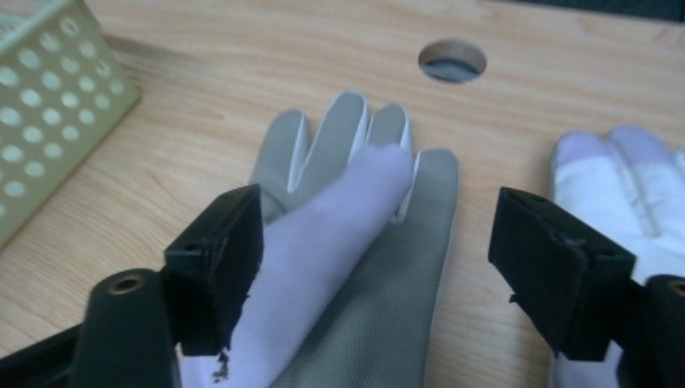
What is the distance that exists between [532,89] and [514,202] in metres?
0.193

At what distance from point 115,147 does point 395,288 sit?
21.7cm

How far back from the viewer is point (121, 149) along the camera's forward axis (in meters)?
0.244

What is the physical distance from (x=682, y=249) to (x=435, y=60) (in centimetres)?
19.9

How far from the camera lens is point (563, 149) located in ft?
0.614

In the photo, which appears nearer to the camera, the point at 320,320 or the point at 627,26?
the point at 320,320

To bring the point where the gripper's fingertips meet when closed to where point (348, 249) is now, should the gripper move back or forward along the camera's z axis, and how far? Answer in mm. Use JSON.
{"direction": "forward", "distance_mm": 26}

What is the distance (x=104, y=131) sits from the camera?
24.8 cm

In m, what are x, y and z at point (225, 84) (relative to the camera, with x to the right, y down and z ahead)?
(-0.090, -0.084, 0.270)

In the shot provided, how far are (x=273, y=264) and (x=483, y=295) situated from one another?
10.5 centimetres

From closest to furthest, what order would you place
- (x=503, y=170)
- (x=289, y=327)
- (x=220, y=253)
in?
(x=220, y=253) < (x=289, y=327) < (x=503, y=170)

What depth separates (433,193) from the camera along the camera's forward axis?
18.4 centimetres

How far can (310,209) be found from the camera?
15.1 centimetres

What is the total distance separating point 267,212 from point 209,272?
0.392 ft

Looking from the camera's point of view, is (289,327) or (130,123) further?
(130,123)

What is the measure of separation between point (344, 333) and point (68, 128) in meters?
0.217

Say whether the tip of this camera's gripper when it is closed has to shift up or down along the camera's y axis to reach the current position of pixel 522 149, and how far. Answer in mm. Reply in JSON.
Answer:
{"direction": "up", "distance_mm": 34}

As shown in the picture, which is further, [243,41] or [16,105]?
[243,41]

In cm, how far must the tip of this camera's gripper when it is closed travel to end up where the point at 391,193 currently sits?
3.4

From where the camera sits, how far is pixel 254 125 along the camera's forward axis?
0.807ft

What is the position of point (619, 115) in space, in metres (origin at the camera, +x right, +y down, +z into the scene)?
(0.179, -0.050, 0.225)

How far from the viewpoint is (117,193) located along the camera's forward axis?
8.86 inches

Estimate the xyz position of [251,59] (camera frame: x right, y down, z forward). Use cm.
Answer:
(-7.3, -10.9, 28.3)

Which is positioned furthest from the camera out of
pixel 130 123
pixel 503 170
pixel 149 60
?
pixel 149 60

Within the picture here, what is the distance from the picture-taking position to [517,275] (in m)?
0.087

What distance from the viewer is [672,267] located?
0.135 m

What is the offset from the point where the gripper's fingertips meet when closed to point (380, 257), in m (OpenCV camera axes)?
(0.009, 0.023, 0.050)
